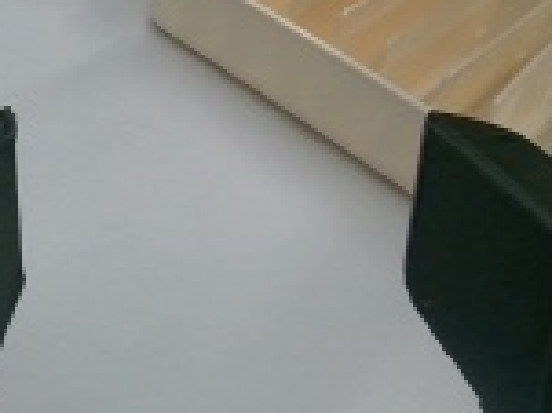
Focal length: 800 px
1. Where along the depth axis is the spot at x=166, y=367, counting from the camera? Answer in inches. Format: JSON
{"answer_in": 10.7}
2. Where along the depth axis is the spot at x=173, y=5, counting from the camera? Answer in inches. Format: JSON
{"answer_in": 14.9}
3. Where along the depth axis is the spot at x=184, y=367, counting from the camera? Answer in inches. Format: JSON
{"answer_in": 10.8}
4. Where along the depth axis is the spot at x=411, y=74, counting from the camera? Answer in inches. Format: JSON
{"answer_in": 15.0}
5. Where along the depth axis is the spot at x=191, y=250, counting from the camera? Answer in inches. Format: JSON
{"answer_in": 12.2}
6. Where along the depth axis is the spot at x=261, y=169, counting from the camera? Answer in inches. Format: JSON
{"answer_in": 13.9}
